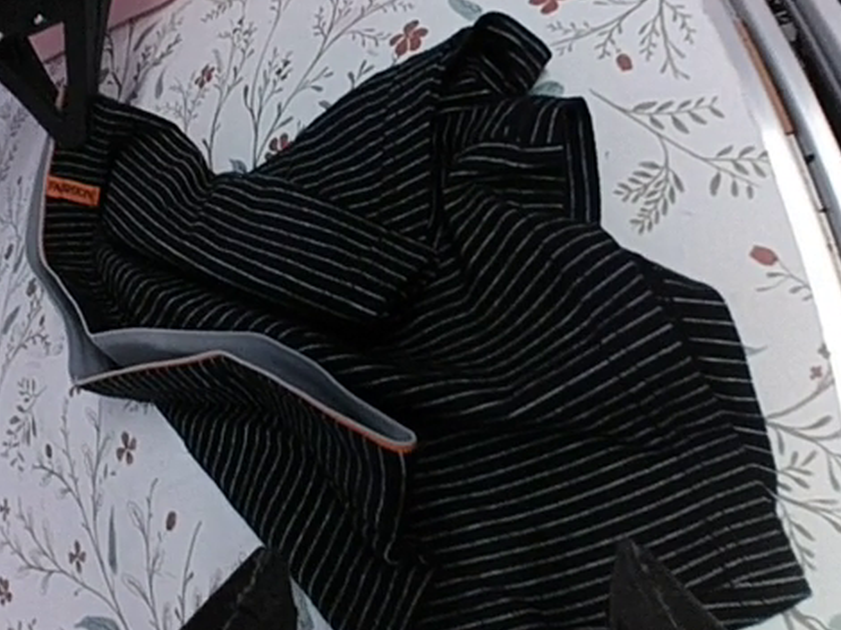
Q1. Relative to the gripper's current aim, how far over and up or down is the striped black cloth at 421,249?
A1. 1.0 centimetres to the left, then 1.0 centimetres up

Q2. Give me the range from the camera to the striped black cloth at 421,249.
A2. 19.3 centimetres

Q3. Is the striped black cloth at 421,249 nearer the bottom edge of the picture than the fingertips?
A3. no

